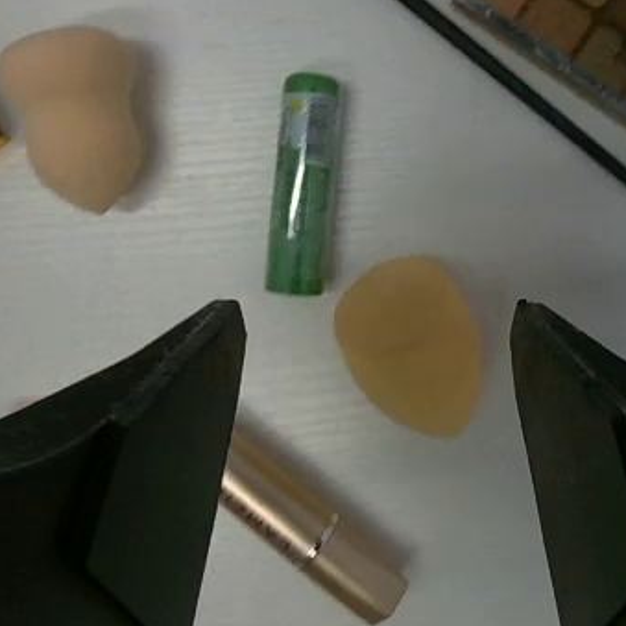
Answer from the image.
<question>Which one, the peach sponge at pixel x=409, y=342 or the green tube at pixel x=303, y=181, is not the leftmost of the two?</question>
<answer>the peach sponge</answer>
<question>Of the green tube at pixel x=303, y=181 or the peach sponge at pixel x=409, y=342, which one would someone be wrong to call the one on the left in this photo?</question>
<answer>the peach sponge</answer>
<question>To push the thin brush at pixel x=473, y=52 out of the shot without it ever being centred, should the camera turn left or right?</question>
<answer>left</answer>
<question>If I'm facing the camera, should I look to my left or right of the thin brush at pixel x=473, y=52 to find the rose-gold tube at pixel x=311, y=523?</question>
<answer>right</answer>
